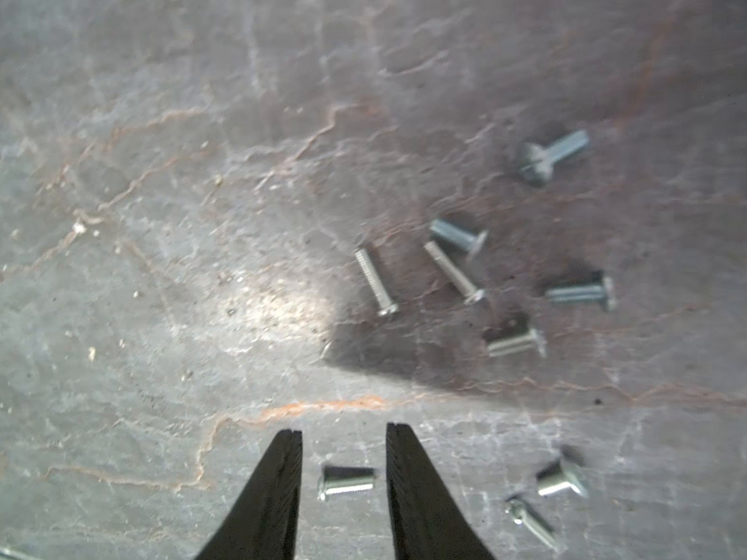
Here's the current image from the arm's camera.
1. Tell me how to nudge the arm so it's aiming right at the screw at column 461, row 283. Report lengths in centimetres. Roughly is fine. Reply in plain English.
Just 4 cm right and 4 cm up.
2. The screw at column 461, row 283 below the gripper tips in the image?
No.
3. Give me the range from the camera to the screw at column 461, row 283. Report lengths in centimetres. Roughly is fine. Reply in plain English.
Looks like 10 cm.
